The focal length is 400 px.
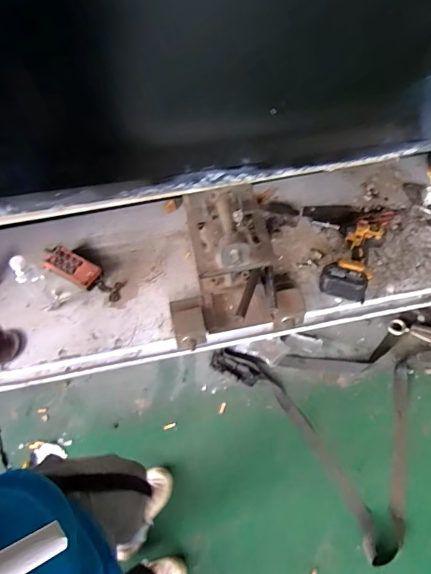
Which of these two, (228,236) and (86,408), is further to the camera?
(86,408)

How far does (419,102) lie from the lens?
24.51 inches

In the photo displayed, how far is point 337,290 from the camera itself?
3.342ft

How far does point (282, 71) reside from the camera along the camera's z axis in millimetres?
556

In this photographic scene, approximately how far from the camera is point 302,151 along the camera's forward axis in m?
0.662

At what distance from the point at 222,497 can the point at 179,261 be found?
764 millimetres

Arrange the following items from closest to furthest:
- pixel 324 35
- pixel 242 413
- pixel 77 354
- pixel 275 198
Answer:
pixel 324 35 → pixel 77 354 → pixel 275 198 → pixel 242 413

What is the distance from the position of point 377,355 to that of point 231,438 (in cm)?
62.7

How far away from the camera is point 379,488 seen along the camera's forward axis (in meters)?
1.252

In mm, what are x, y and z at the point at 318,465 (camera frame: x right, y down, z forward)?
(337, 584, 1298)

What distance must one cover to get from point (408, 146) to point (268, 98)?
290 mm

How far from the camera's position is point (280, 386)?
1449mm

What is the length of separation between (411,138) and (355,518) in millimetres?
1101

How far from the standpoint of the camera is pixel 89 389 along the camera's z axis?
1.565 m

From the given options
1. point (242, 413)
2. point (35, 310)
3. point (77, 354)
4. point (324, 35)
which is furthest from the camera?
point (242, 413)

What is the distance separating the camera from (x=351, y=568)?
45.15 inches

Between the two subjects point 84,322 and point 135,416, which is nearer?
point 84,322

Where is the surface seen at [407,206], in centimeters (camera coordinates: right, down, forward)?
(58.5, -24.7, 120.8)

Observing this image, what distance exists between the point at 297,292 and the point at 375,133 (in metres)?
0.440

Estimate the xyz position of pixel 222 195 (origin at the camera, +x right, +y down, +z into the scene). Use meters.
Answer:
(0.015, -0.204, 0.879)

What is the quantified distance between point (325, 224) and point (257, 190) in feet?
0.831

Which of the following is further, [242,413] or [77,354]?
[242,413]

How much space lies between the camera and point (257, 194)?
1.280m
